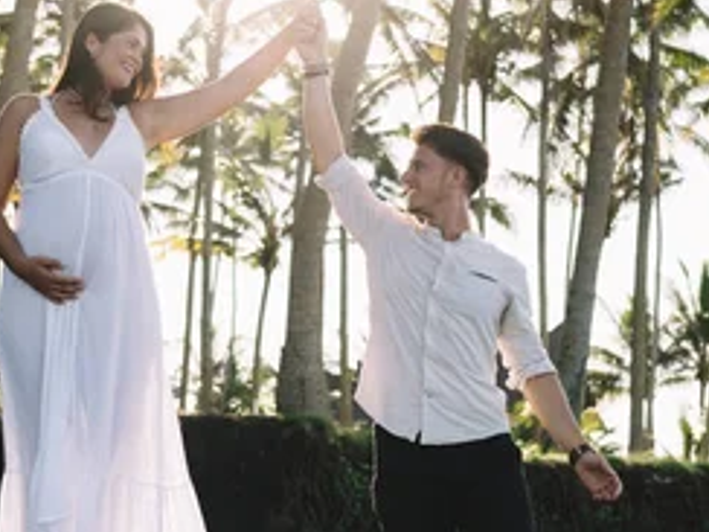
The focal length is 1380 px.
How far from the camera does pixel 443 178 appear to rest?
410cm

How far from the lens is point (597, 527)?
13.7 meters

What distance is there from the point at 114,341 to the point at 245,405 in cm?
3307

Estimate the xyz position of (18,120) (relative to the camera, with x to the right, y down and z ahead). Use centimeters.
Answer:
(-93, -40, 389)

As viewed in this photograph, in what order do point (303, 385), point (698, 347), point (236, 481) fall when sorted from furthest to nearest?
point (698, 347) > point (303, 385) > point (236, 481)

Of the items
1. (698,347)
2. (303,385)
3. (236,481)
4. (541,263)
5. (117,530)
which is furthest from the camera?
(698,347)

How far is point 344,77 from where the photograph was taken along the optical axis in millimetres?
14646

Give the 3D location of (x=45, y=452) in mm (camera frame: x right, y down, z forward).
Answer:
(-807, 487, 3628)

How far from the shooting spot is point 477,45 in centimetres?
2970

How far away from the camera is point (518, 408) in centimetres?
2567

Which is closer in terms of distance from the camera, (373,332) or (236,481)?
(373,332)

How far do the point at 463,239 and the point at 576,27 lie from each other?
84.2ft

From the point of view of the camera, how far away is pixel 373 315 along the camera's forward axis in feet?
13.6

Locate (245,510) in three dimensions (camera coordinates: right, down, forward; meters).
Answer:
(-0.88, 1.99, 11.25)

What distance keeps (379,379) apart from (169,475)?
0.67 m

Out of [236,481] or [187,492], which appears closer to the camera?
[187,492]

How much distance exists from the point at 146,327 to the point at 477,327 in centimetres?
96

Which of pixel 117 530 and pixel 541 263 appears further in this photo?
pixel 541 263

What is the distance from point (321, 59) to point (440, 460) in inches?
51.1

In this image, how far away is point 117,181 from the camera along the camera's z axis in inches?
153

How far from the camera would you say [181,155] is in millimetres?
34797

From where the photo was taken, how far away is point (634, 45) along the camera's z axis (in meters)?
28.7

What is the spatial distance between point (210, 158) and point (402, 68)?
5161 millimetres
